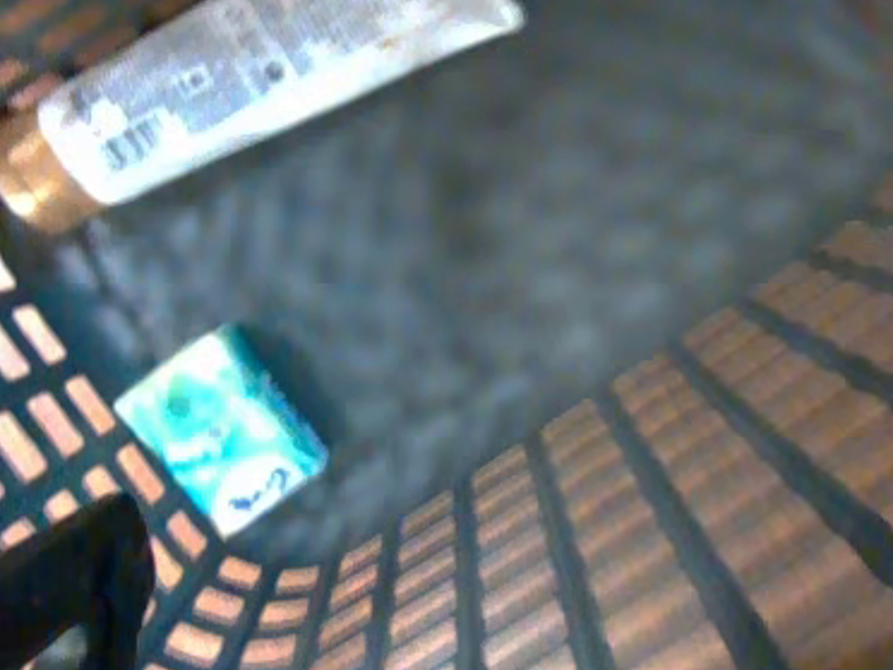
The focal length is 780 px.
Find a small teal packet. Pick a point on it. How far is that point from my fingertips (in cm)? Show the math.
Where the fingertips would meet: pixel (533, 532), depth ~ 9.5 cm
Small teal packet: pixel (210, 414), depth ~ 31.8 cm
Ahead = object depth - fingertip depth = 31.8 - 9.5 = 22.3 cm
Right of the fingertips ~ -13.5 cm
Down from the fingertips ~ 3.1 cm
Total distance = sqrt(ahead**2 + right**2 + down**2) = sqrt(22.3**2 + (-13.5)**2 + 3.1**2) = 26.3 cm
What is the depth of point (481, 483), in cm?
34.0
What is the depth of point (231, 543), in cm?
34.6
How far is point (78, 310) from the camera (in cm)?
33.6
